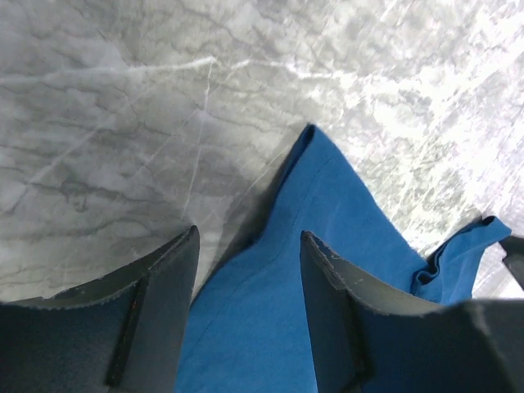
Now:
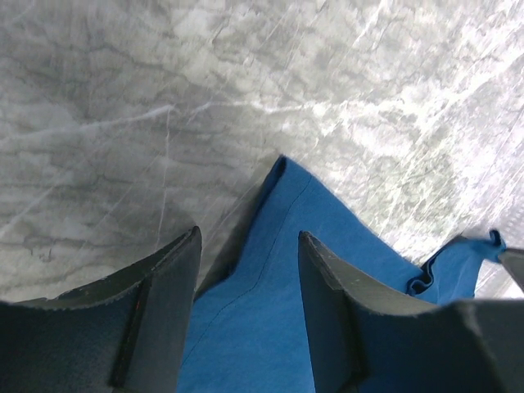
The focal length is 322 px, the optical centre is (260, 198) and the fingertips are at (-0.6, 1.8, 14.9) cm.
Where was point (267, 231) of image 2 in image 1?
[290, 202]
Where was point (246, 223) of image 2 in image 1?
[272, 192]
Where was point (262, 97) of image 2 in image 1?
[296, 60]
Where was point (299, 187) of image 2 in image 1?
[323, 159]
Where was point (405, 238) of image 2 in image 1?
[413, 227]
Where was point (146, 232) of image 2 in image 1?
[178, 190]
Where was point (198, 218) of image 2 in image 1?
[227, 181]
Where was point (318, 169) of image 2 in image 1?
[341, 142]
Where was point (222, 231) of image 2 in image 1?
[248, 198]
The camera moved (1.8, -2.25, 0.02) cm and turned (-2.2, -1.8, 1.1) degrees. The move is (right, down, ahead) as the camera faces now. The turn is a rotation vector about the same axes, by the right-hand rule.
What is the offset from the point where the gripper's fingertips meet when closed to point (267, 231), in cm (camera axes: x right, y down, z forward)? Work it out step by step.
Same point in image 1: (290, 202)
Lens distortion: small
With the camera's turn undone = (290, 202) rotated by (2.2, 1.8, -1.1) degrees = (300, 189)
Parallax in y = 189 - 231 = -42 px
Pixels from centre = 189 - 198 = -9 px
Depth = (focal length · move down - pixels from centre · move ahead) / parallax = (322 · (-2.25) - (-9) · 0.02) / (-42) = (-724.5 - (-0.18)) / (-42) = -724.32 / (-42) = 17.2 cm
Right of the camera = (x - centre x) · depth / focal length = (267 - 260) · 17.2 / 322 = 0.4 cm
Down from the camera = (y - centre y) · depth / focal length = (231 - 198) · 17.2 / 322 = 1.8 cm
Offset = (right, down, depth) - fingertips = (0.4, 1.8, 17.2) - (-0.6, 1.8, 14.9) = (1.0, 0.0, 2.3) cm
Between the fingers? maybe
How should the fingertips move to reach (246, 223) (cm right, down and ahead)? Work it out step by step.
Same point in image 1: (272, 192)
Lens distortion: small
With the camera's turn undone = (272, 192) rotated by (2.2, 1.8, -1.1) degrees = (282, 179)
Parallax in y = 179 - 223 = -44 px
Pixels from centre = 179 - 198 = -19 px
Depth = (focal length · move down - pixels from centre · move ahead) / parallax = (322 · (-2.25) - (-19) · 0.02) / (-44) = (-724.5 - (-0.38)) / (-44) = -724.12 / (-44) = 16.5 cm
Right of the camera = (x - centre x) · depth / focal length = (246 - 260) · 16.5 / 322 = -0.7 cm
Down from the camera = (y - centre y) · depth / focal length = (223 - 198) · 16.5 / 322 = 1.3 cm
Offset = (right, down, depth) - fingertips = (-0.7, 1.3, 16.5) - (-0.6, 1.8, 14.9) = (-0.1, -0.5, 1.6) cm
Between the fingers? maybe
